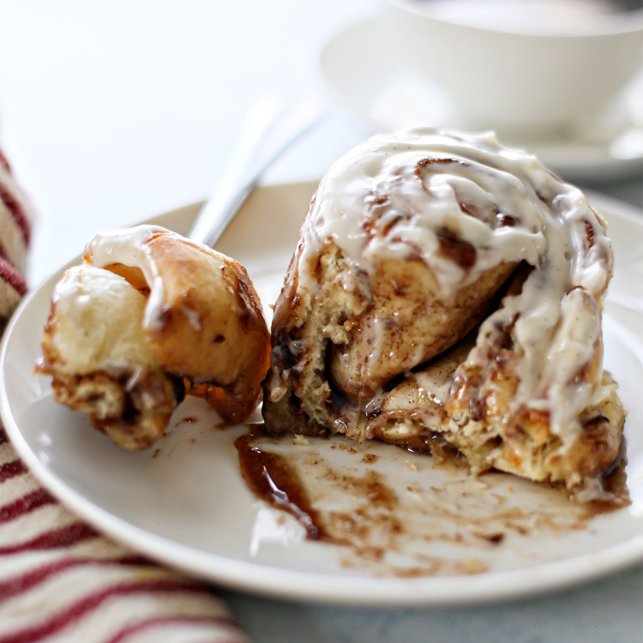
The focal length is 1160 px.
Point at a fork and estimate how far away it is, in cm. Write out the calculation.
Location: (251, 160)
Edge pixels: (195, 239), (297, 104)
Apparent size = sqrt((297 - 195)^2 + (239 - 104)^2) = 169 px
Physical size: about 5.7 cm
Depth = focal length * physical size / apparent size = 1160 * 5.7 / 169 = 39.1 cm
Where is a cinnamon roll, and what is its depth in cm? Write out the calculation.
Location: (451, 312)
Edge pixels: (315, 199), (618, 448)
Apparent size = sqrt((618 - 315)^2 + (448 - 199)^2) = 392 px
Physical size: about 9.0 cm
Depth = focal length * physical size / apparent size = 1160 * 9.0 / 392 = 26.6 cm
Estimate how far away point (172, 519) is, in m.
0.243
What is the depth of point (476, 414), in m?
0.258
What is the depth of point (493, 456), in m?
0.260
